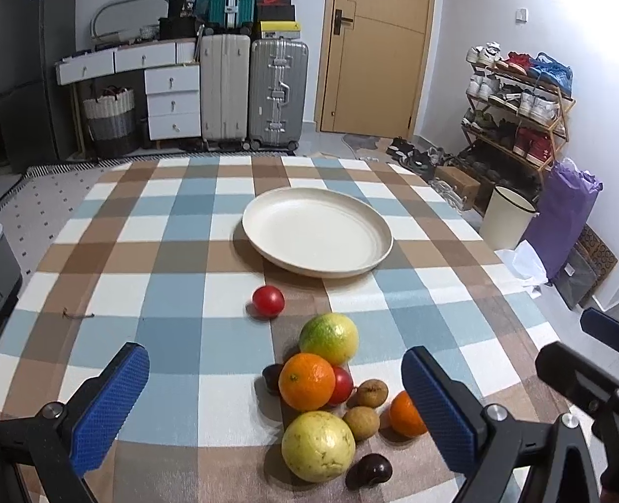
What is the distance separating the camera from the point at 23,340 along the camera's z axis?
0.650ft

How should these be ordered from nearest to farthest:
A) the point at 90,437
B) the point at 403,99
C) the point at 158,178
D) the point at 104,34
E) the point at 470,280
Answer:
the point at 90,437
the point at 470,280
the point at 158,178
the point at 104,34
the point at 403,99

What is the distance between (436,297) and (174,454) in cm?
32.4

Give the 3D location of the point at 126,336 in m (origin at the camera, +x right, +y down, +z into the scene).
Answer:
(-0.171, 0.081, 0.241)

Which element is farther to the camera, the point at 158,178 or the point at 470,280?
the point at 158,178

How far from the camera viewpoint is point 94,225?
0.365m

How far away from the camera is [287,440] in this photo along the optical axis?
16.7 centimetres

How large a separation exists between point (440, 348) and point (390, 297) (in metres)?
0.084

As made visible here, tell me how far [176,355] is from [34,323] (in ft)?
0.580

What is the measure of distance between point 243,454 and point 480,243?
18.88 inches

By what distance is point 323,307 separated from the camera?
0.313 meters

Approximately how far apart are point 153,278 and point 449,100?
2.544 m

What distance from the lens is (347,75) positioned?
2140 millimetres

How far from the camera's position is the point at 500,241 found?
1.235 m

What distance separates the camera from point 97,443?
0.181 feet

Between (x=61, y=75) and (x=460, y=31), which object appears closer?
(x=61, y=75)

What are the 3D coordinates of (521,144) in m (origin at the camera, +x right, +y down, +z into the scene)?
(1.118, -0.552, 1.220)

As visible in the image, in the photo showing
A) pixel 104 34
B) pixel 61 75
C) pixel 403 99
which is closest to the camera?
pixel 61 75

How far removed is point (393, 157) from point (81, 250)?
2.074m

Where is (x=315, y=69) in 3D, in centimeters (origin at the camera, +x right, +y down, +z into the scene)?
(8.1, -140.9, 206.6)

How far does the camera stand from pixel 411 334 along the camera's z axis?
0.299 m

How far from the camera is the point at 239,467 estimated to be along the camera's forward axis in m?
0.173

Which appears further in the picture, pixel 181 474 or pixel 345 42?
pixel 345 42
